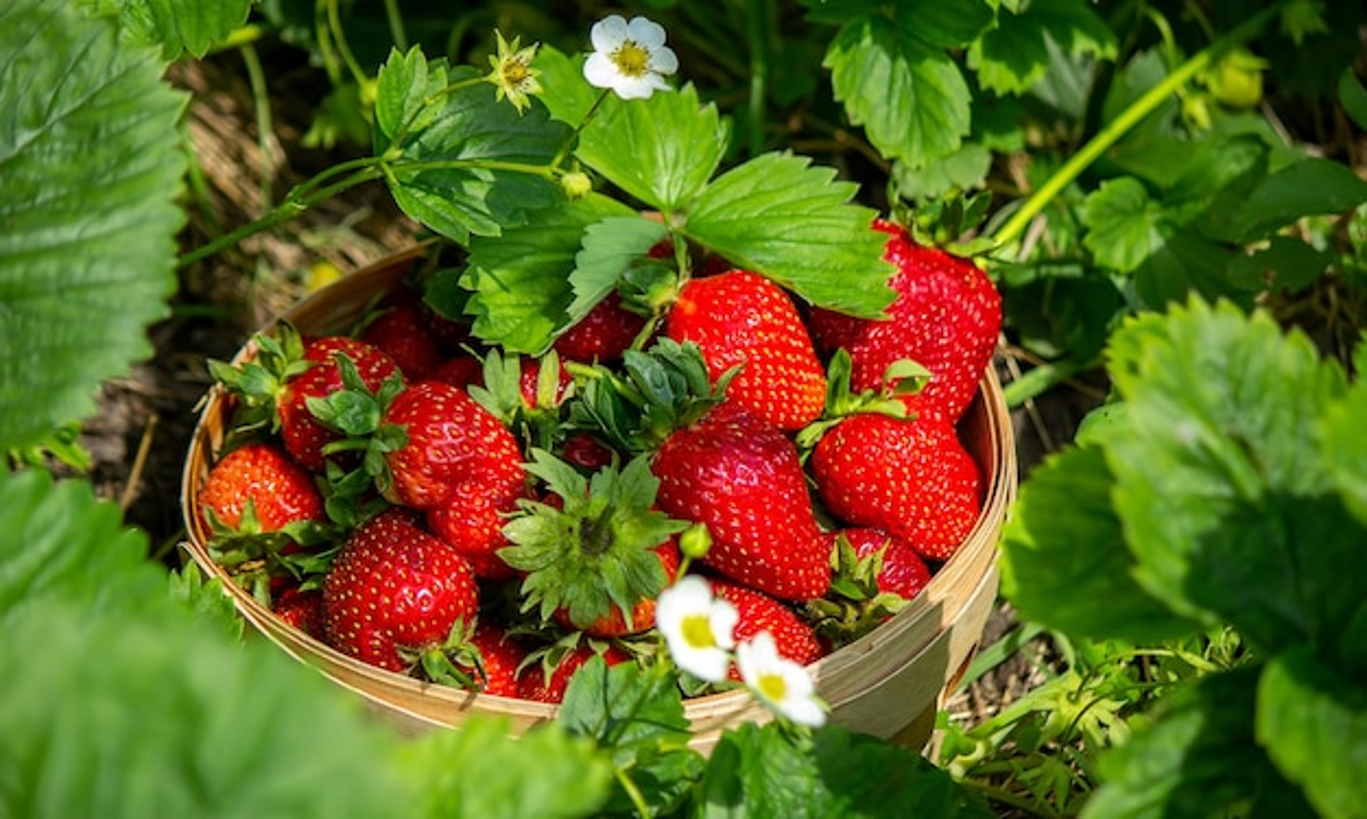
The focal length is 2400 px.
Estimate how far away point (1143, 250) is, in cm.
73.8
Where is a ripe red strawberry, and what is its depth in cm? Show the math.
Location: (922, 326)
Opposite edges: (813, 337), (1001, 317)
Span in pixels = √((1001 − 813)² + (337 − 317)²) = 189 px
True span ≈ 5.0 cm
Distance from the camera = focal length × true span / span in pixels = 2400 × 5.0 / 189 = 63.5 cm
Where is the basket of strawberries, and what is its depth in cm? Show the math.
Location: (614, 422)
Opposite edges: (215, 376), (1014, 461)
Span in pixels = √((1014 − 215)² + (461 − 376)²) = 804 px
True span ≈ 20.4 cm
Distance from the camera = focal length × true span / span in pixels = 2400 × 20.4 / 804 = 60.9 cm
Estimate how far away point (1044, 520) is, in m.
0.508
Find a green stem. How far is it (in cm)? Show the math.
Location: (280, 212)
Opposite edges: (177, 265), (376, 164)
Span in pixels = √((376 − 177)² + (265 − 164)²) = 223 px
True span ≈ 5.5 cm
Distance from the camera = focal length × true span / span in pixels = 2400 × 5.5 / 223 = 59.2 cm
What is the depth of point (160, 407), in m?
0.776
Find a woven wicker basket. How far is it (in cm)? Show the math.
Location: (844, 680)
Opposite edges: (188, 516), (981, 634)
Span in pixels = √((981 − 188)² + (634 − 516)²) = 802 px
True span ≈ 19.9 cm
Distance from the camera = focal length × true span / span in pixels = 2400 × 19.9 / 802 = 59.6 cm
